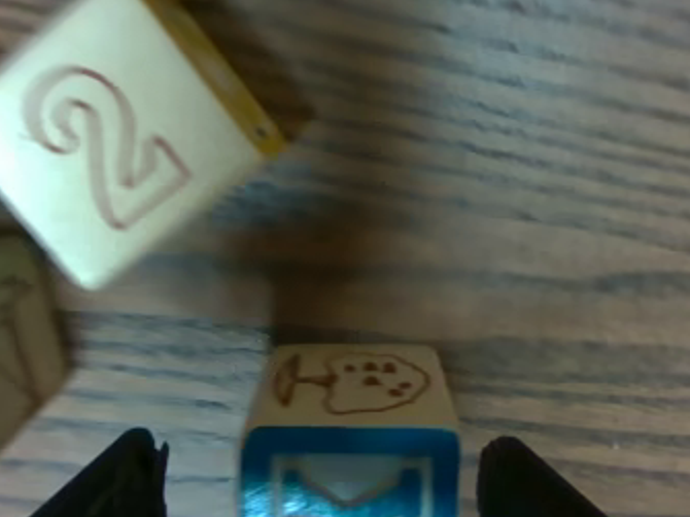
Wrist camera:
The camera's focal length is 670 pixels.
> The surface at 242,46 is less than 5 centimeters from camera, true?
nope
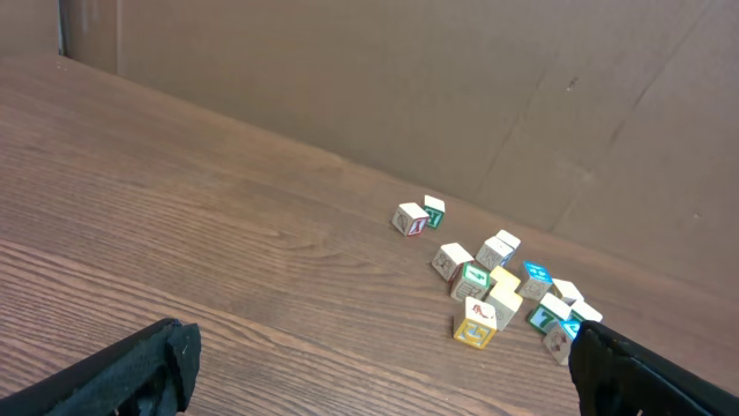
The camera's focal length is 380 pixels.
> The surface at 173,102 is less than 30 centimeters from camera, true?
nope
